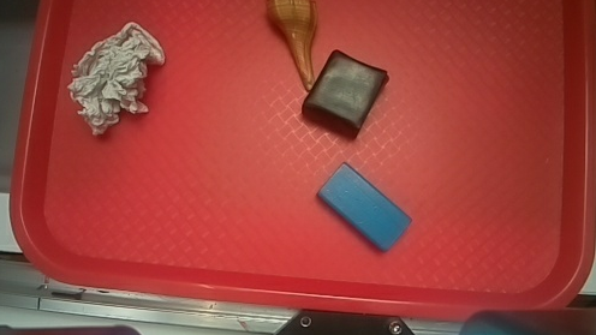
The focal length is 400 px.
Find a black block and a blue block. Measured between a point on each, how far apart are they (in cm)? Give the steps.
Black block: at (346, 91), depth: about 27.7 cm
Blue block: at (364, 205), depth: about 27.8 cm
Difference in the image plane: about 8.1 cm
Depth difference = 27.8 - 27.7 = 0.1 cm
Total distance = sqrt(difference in the image plane^2 + depth difference^2) = sqrt(8.1^2 + 0.1^2) = 8.1 cm
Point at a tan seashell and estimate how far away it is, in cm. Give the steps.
Pixel: (291, 23)
Edge pixels: (281, 35), (316, 16)
Apparent size = sqrt((316 - 281)^2 + (35 - 16)^2) = 40 px
Physical size: about 2.9 cm
Depth = focal length * physical size / apparent size = 400 * 2.9 / 40 = 29.0 cm
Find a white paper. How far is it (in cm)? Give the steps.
Pixel: (113, 75)
Edge pixels: (78, 104), (163, 51)
Apparent size = sqrt((163 - 78)^2 + (104 - 51)^2) = 100 px
Physical size: about 7.2 cm
Depth = focal length * physical size / apparent size = 400 * 7.2 / 100 = 28.8 cm
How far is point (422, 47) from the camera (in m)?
0.29
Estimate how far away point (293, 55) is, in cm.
29.1
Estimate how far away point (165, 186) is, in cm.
29.3
